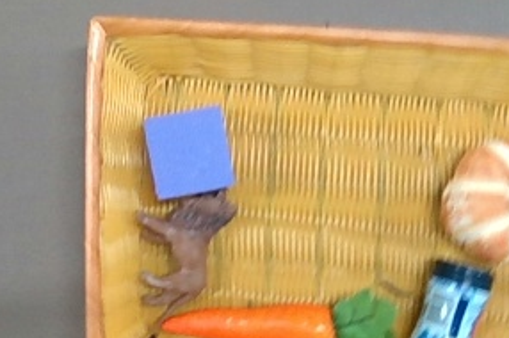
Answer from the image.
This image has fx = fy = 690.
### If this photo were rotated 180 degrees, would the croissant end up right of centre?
no

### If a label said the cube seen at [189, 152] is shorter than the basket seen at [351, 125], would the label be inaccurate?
no

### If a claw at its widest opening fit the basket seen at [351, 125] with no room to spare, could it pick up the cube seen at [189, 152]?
yes

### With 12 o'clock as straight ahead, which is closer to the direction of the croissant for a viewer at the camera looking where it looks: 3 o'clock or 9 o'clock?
3 o'clock

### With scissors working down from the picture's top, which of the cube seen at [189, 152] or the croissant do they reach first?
the cube

